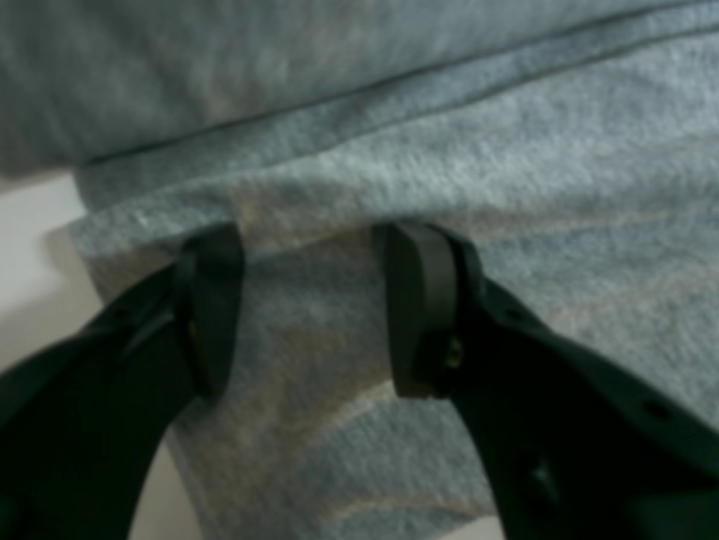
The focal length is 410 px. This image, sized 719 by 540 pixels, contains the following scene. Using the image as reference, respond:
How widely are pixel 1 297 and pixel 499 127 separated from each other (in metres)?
0.151

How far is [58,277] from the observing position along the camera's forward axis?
4.32 inches

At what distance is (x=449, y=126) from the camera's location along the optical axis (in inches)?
4.55

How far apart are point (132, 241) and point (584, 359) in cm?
10.4

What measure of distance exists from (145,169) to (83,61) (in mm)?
31

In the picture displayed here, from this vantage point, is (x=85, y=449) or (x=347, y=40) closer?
(x=85, y=449)

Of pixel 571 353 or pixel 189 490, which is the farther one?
pixel 189 490

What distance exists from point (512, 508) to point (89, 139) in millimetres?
135

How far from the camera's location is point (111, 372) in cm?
6.5

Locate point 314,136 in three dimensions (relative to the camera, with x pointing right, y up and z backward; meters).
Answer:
(-0.013, 0.037, -0.112)

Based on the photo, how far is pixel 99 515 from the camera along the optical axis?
0.064 m

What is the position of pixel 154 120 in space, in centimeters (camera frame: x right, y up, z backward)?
(-5.7, 4.2, -10.9)

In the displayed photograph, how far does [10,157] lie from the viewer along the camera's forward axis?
0.105 metres

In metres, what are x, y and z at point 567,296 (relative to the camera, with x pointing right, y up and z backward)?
(0.061, -0.008, -0.125)

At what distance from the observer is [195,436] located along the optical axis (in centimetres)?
11.5

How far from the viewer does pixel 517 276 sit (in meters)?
0.124

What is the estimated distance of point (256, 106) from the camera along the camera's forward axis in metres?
0.113

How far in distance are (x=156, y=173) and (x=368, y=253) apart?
0.203 feet

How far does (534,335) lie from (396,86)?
79 mm

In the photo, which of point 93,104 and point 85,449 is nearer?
point 85,449

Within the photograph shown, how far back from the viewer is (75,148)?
4.23 inches
